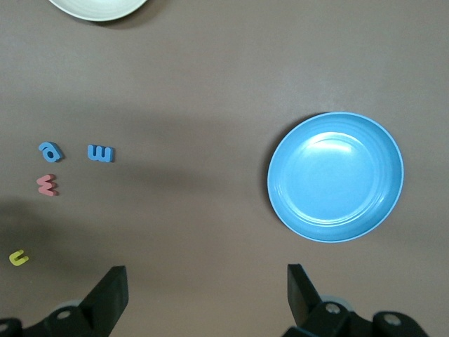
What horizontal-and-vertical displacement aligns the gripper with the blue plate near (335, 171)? 7.1 inches to the right and 1.1 inches up
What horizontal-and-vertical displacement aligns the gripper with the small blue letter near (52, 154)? 10.4 inches to the left and 2.1 inches up
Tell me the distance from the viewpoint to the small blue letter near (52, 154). 16.9 inches
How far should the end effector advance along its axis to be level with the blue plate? 9.9 inches
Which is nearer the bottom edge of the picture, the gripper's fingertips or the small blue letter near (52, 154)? the gripper's fingertips
